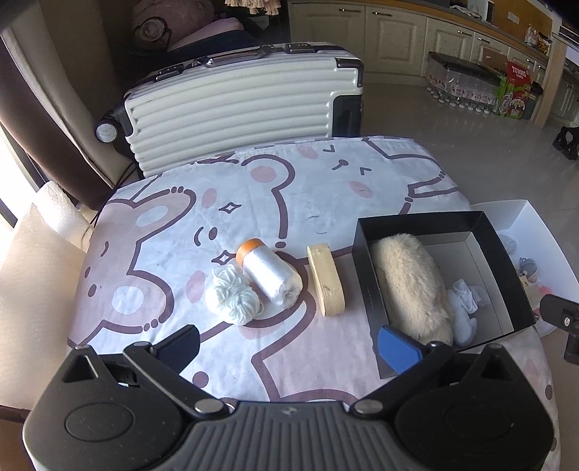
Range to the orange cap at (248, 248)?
33 centimeters

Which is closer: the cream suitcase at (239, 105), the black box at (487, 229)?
The black box

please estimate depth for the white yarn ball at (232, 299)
30 centimeters

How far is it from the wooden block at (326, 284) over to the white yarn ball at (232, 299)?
11 centimeters

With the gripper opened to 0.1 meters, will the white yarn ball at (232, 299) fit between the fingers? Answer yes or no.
Yes

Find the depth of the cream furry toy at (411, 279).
25 centimeters

